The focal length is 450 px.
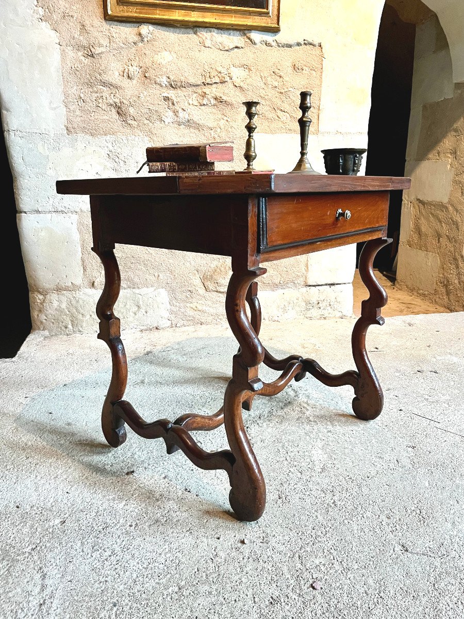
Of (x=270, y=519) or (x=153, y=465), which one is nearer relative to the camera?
(x=270, y=519)

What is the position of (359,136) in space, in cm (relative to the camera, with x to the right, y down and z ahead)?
(75, -102, 264)

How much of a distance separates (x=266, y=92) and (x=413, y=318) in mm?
1564

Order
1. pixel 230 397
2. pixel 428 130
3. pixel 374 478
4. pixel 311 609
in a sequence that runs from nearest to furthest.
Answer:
pixel 311 609
pixel 230 397
pixel 374 478
pixel 428 130

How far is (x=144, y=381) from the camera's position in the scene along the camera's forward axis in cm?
186

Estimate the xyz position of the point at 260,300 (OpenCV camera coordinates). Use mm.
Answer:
(167, -54, 2664)

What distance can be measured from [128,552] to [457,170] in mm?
3340

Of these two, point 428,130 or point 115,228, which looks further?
point 428,130

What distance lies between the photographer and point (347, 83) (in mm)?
2533

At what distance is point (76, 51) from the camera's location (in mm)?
2186

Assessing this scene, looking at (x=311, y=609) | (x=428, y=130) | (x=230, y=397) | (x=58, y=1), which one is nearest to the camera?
(x=311, y=609)

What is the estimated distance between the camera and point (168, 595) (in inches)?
34.9

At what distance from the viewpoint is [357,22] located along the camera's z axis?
2.47m

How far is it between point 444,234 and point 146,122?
242 centimetres

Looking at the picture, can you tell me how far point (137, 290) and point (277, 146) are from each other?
1.12 meters

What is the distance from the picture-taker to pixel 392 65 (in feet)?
15.8

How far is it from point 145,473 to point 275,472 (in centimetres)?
37

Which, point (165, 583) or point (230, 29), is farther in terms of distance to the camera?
point (230, 29)

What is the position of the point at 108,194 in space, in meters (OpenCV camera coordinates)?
(-0.30, -0.28, 1.10)

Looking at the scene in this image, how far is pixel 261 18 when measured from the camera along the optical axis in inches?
91.1

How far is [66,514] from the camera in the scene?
1106 millimetres

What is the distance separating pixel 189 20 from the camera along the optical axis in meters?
2.24

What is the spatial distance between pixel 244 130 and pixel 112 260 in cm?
151
